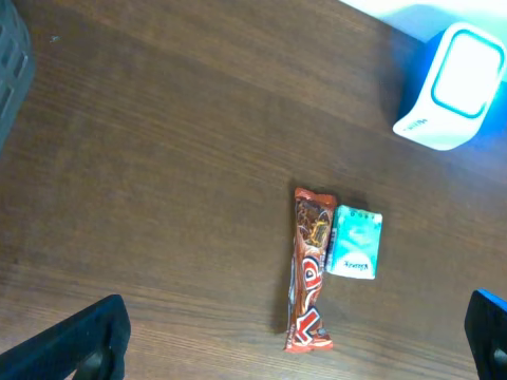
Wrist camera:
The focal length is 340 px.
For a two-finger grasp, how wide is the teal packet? About 5.3 centimeters.
